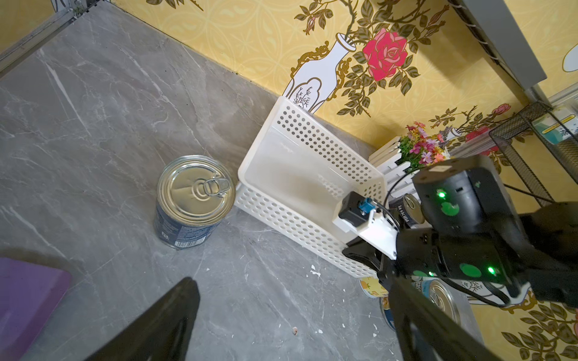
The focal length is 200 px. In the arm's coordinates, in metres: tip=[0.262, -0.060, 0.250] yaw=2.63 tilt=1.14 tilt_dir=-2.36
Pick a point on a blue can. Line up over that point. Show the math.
Blue can: at (195, 191)
Going straight down, the gripper lands at: (196, 309)
Error right in the picture ≈ -0.044 m
Error up in the picture ≈ 0.106 m
Picture right, in the arm's axes = (cos(yaw), sin(yaw)) = (cos(2.63), sin(2.63)) = (-0.872, 0.490)
Picture up, in the arm's axes = (-sin(yaw), cos(yaw)) = (-0.490, -0.872)
Move = error right · picture right + error up · picture up = -0.044 · (-0.872, 0.490) + 0.106 · (-0.490, -0.872) = (-0.014, -0.114) m
Goal = tip + move = (0.262, -0.060) + (-0.014, -0.114) = (0.248, -0.174) m
Length of the move = √((-0.014)² + (-0.114)²) = 0.115 m
Already lined up (within 0.02 m)? 0.115 ≥ 0.02, so no
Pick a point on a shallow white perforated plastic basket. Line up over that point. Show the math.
Shallow white perforated plastic basket: at (299, 169)
Going straight down, the gripper lands at: (196, 309)
Error right in the picture ≈ 0.174 m
Error up in the picture ≈ 0.277 m
Picture right, in the arm's axes = (cos(yaw), sin(yaw)) = (cos(2.63), sin(2.63)) = (-0.872, 0.490)
Picture up, in the arm's axes = (-sin(yaw), cos(yaw)) = (-0.490, -0.872)
Move = error right · picture right + error up · picture up = 0.174 · (-0.872, 0.490) + 0.277 · (-0.490, -0.872) = (-0.287, -0.156) m
Goal = tip + move = (0.262, -0.060) + (-0.287, -0.156) = (-0.025, -0.216) m
Length of the move = √((-0.287)² + (-0.156)²) = 0.327 m
Already lined up (within 0.02 m)? 0.327 ≥ 0.02, so no
